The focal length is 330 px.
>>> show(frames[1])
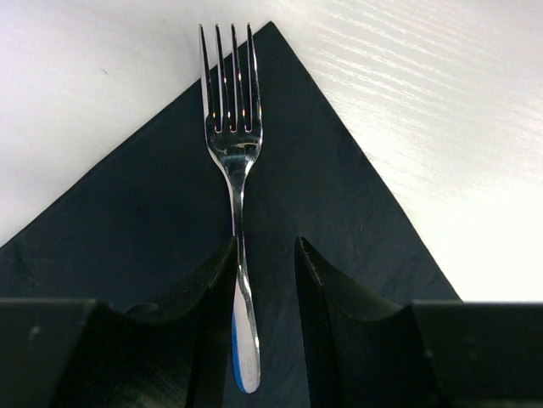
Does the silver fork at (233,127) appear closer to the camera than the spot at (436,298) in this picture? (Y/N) Y
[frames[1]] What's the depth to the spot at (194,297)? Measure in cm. 8.3 centimetres
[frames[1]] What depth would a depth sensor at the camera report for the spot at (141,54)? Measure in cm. 15.1 centimetres
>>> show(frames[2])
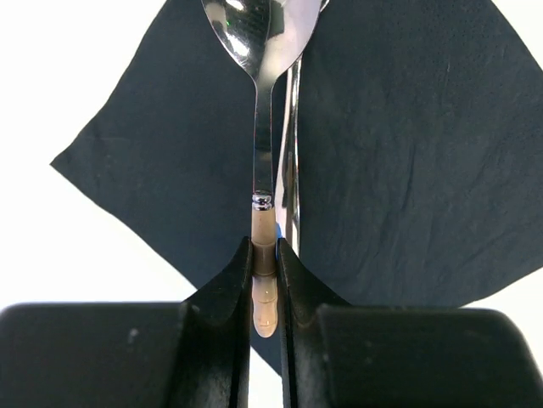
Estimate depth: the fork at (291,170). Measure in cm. 16.1 centimetres
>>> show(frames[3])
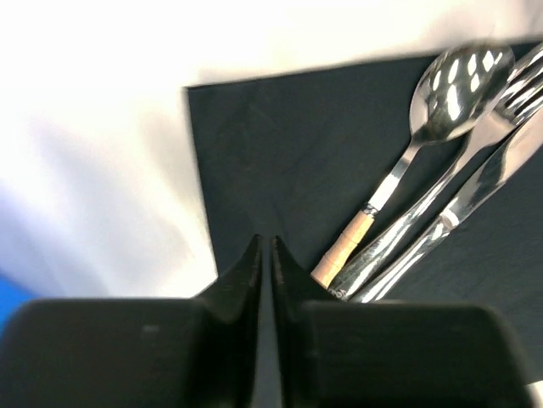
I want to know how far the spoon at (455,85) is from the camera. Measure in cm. 15.1 centimetres
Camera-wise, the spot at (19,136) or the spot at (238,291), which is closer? The spot at (238,291)
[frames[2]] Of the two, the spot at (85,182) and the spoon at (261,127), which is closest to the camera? The spoon at (261,127)
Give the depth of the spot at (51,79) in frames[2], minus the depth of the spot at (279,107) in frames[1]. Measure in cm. 2.7 centimetres
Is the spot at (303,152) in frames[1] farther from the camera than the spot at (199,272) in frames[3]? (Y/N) N
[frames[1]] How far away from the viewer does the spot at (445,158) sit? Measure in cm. 16.9 centimetres
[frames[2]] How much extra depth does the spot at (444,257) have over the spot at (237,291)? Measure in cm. 6.9 centimetres
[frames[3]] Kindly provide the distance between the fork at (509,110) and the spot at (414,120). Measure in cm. 4.8 centimetres
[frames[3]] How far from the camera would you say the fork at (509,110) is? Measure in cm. 16.7 centimetres
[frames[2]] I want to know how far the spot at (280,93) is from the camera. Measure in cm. 15.0 centimetres
